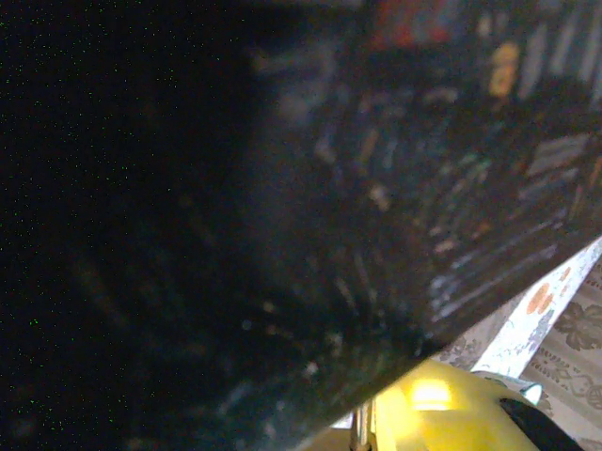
Question: Give the depth of pixel (523,318) relative to the camera. (Unit: meters) Leave out the unit.
Answer: 0.379

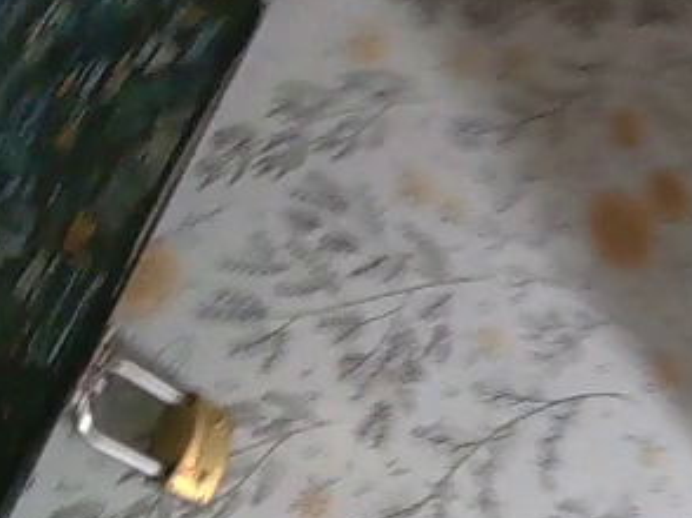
Question: Give the depth of pixel (325,424) relative to the camera. (Unit: meters) Leave out the unit.
Answer: 0.325

